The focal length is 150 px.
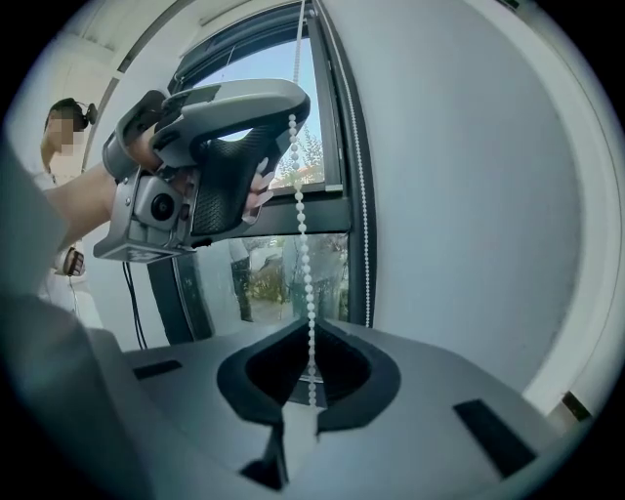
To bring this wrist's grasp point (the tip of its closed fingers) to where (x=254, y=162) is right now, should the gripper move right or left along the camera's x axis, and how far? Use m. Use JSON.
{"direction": "left", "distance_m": 0.032}

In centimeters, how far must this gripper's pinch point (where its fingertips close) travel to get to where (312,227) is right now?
20.9

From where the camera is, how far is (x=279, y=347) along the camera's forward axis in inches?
2.79

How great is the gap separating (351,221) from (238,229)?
216 millimetres

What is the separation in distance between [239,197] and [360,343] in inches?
4.54

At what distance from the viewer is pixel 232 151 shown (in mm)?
82

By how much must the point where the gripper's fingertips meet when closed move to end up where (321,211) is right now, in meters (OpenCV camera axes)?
(0.024, -0.124, 0.178)

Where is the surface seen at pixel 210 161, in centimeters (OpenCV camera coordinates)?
(-7.1, -6.0, 8.2)

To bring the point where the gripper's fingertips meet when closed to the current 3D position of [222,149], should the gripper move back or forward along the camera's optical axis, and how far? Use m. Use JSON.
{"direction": "back", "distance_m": 0.026}

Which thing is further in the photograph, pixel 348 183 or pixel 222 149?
pixel 348 183

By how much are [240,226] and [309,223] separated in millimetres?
199

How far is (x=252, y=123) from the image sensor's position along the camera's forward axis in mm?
71

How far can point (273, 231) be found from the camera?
310 millimetres

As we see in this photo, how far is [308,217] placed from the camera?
11.47 inches

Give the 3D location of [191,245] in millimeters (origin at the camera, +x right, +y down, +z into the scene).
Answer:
(-98, -2, 101)

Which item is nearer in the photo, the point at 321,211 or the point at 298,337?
the point at 298,337

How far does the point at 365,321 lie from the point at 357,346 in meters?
0.240

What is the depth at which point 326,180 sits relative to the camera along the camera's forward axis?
259 mm

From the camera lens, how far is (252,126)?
73 millimetres

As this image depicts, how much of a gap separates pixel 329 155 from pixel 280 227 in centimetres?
17.2

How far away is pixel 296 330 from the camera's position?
0.084m

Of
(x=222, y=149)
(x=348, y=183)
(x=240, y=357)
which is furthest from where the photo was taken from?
(x=348, y=183)

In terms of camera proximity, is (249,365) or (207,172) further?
(207,172)

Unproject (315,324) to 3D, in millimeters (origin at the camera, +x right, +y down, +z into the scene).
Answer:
(2, 53, 94)

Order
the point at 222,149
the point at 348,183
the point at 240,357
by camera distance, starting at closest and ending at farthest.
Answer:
the point at 240,357 → the point at 222,149 → the point at 348,183

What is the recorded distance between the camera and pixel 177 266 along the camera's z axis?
1.679 ft

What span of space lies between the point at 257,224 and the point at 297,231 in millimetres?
95
